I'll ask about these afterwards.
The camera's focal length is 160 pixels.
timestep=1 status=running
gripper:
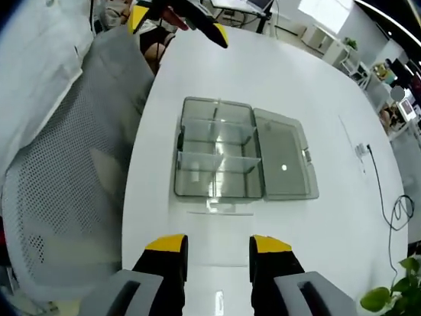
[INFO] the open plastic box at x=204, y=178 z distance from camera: 9.7 inches
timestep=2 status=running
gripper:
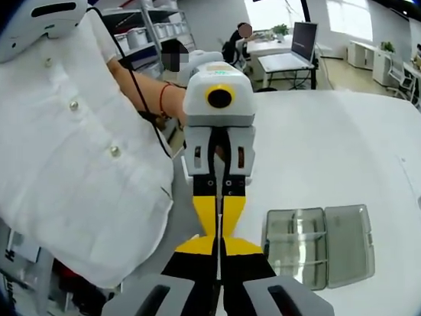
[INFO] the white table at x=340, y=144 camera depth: 14.9 inches
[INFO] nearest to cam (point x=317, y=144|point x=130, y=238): Point x=130, y=238
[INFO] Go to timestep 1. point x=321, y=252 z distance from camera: 8.4 inches
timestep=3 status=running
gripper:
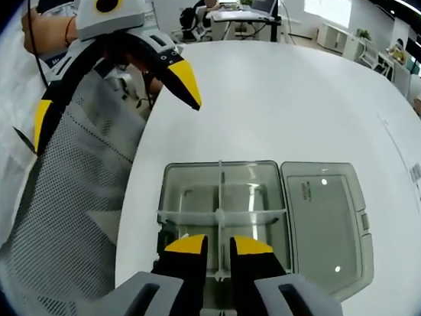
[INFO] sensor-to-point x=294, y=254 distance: 4.5 inches
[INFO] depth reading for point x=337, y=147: 8.2 inches
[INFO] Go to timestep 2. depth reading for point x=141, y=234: 7.7 inches
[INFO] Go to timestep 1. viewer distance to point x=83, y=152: 6.9 inches
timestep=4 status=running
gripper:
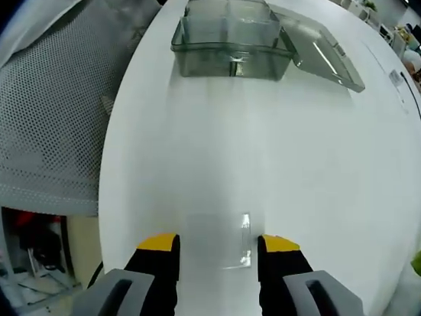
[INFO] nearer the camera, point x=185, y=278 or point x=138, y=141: Point x=185, y=278
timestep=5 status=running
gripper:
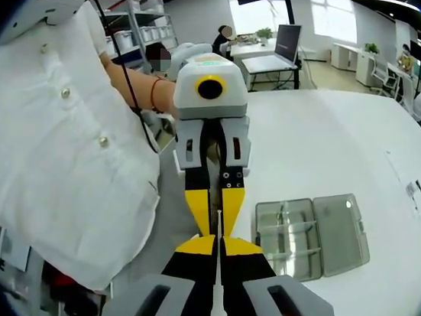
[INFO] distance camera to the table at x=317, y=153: 15.6 inches
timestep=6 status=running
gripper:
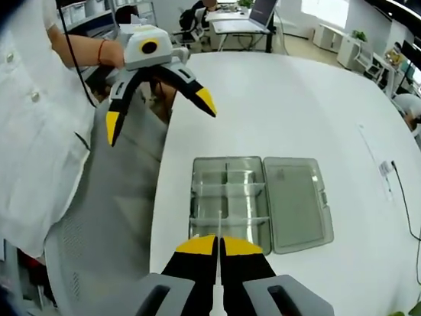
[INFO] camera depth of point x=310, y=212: 9.0 inches
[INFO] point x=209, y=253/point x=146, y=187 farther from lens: Point x=146, y=187
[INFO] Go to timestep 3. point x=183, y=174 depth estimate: 6.9 inches
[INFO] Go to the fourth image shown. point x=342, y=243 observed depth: 4.2 inches
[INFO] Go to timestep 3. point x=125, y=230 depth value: 6.9 inches
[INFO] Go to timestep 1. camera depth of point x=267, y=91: 14.8 inches
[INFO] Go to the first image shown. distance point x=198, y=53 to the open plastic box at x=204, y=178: 14.9 inches
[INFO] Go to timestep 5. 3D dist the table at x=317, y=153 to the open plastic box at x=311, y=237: 10.0 inches
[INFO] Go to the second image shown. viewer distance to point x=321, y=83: 85.1 inches
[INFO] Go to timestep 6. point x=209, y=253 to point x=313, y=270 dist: 9.9 inches
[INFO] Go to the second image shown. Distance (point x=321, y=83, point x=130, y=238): 126.6 inches
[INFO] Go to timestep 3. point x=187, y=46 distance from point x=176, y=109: 17.7 inches
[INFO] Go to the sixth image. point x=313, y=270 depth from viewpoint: 7.3 inches
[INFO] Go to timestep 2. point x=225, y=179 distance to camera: 6.1 inches
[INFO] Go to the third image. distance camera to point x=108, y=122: 9.0 inches
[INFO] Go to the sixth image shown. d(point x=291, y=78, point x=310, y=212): 19.2 inches
